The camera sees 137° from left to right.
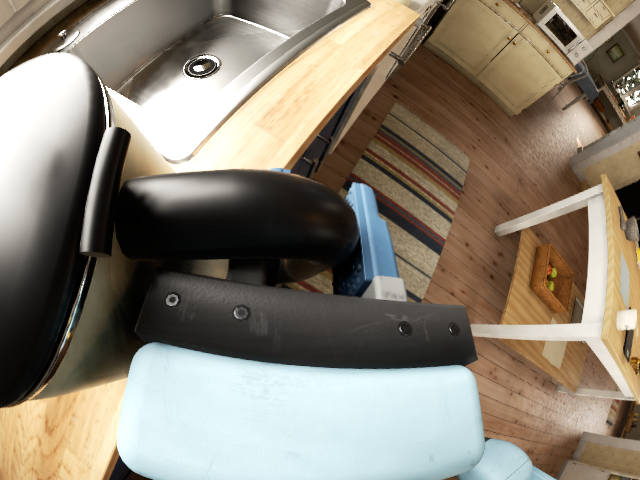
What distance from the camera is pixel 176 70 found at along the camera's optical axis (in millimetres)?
458

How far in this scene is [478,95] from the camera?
1.875m

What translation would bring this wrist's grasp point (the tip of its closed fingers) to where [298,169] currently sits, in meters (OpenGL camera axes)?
(-0.052, 0.164, -0.540)

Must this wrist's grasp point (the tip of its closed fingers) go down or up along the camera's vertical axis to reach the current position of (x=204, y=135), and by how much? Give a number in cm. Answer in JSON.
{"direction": "up", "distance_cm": 9.8}

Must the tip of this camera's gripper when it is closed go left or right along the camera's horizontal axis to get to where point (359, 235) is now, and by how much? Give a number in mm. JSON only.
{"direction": "right", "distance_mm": 18}

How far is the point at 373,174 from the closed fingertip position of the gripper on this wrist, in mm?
1317

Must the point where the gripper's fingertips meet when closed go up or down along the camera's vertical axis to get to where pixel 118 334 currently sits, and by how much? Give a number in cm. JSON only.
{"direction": "down", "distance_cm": 4.5}

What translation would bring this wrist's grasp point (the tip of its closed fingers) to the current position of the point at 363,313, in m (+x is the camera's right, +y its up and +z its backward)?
(0.015, -0.036, 0.062)

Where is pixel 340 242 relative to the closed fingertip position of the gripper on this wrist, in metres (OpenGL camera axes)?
(0.009, -0.017, 0.055)

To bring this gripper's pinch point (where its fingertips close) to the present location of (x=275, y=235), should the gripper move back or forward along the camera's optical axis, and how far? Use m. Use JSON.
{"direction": "back", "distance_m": 0.069}

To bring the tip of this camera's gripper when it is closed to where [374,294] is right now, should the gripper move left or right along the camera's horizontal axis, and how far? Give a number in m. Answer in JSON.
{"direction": "right", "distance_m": 0.020}

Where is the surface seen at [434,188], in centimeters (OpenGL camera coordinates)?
(67.2, 30.2, -145.5)

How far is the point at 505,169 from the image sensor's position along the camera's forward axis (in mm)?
1708

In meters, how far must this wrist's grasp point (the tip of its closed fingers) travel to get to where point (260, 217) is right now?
0.073

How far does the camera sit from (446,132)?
63.47 inches

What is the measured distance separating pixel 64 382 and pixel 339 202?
0.096 m

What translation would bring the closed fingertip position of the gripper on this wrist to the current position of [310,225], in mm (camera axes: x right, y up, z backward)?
(1, -13, 65)

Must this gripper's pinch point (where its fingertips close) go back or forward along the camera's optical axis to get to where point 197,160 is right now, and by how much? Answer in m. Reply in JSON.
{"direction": "forward", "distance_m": 0.126}

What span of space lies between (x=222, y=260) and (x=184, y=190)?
0.403 ft
